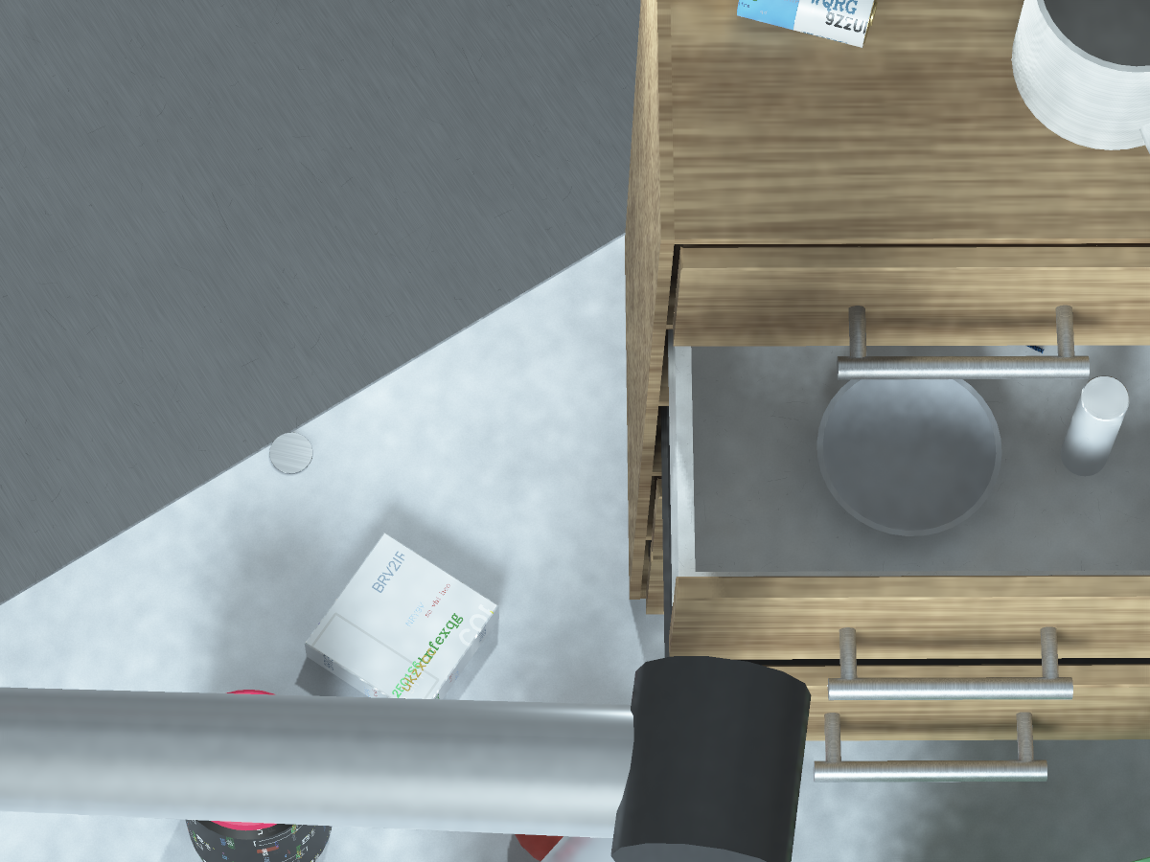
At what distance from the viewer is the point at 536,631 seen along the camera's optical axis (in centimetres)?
250.8

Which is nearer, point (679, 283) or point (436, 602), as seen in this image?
point (679, 283)

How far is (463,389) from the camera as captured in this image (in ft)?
8.39

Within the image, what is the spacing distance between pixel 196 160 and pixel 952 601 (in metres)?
1.40

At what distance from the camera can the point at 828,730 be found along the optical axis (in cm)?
219.9

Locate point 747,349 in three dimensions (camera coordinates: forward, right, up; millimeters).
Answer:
(2205, 88, 42)

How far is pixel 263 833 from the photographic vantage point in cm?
234.5

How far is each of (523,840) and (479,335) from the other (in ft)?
1.06

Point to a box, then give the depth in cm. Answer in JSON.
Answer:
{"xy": [402, 626], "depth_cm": 247.9}

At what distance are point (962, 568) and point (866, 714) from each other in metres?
0.10

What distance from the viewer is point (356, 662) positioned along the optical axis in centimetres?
247.1

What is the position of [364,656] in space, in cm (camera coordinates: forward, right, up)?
(247.3, -12.0, -12.9)

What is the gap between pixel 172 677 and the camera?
8.187ft

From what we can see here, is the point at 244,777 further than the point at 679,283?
No

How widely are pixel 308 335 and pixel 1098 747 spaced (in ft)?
3.25

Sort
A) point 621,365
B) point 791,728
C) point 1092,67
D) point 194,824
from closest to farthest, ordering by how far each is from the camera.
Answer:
point 791,728 → point 1092,67 → point 194,824 → point 621,365

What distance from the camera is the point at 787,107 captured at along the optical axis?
2014mm

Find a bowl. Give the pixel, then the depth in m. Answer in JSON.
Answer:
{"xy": [909, 453], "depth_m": 2.183}

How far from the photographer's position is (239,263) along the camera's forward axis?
3323 millimetres
